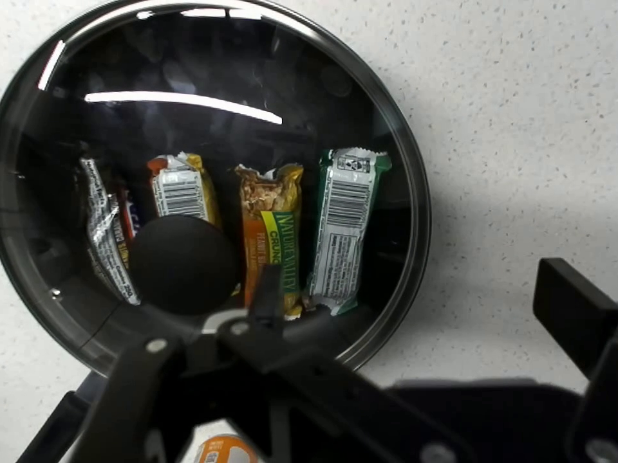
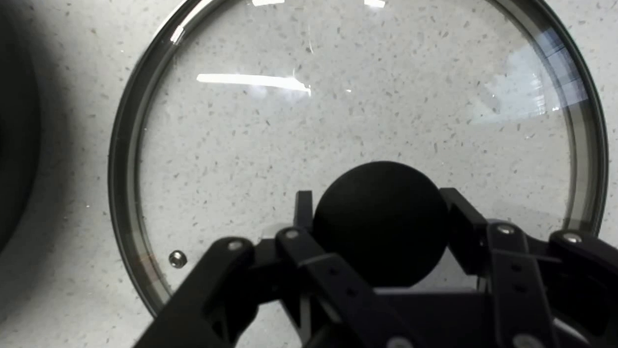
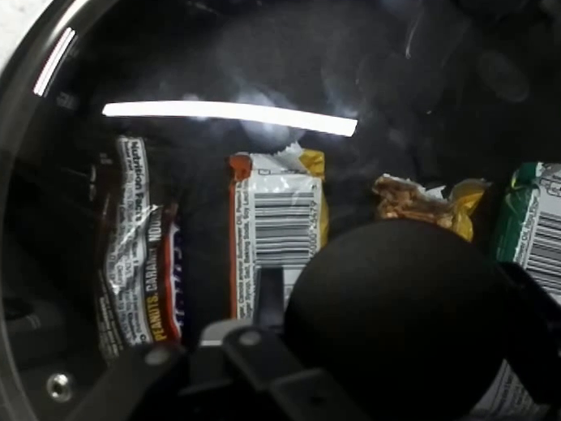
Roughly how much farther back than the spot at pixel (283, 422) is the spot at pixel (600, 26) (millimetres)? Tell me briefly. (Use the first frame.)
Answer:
Around 205 mm deeper.
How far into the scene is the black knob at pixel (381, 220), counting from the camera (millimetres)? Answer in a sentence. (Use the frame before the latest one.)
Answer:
It's 146 mm away.
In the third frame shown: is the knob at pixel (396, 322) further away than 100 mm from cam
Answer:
yes
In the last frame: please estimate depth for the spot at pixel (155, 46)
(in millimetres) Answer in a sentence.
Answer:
That's 251 mm.
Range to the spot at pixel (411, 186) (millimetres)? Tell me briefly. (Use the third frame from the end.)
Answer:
Depth: 284 mm.
